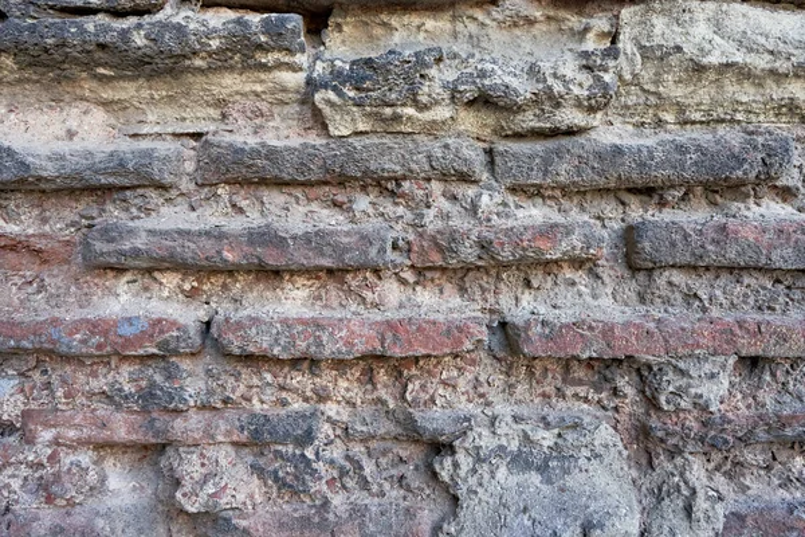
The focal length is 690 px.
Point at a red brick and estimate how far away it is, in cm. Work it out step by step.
Location: (238, 247)
Endpoints: (85, 247), (391, 247)
Size in pixels = 391 - 85 = 306 px
Physical size: about 33.0 cm
Depth = focal length * physical size / size in pixels = 690 * 33.0 / 306 = 74.4 cm
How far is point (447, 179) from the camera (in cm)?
76.3
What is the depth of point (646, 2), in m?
0.760
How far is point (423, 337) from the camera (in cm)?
74.3
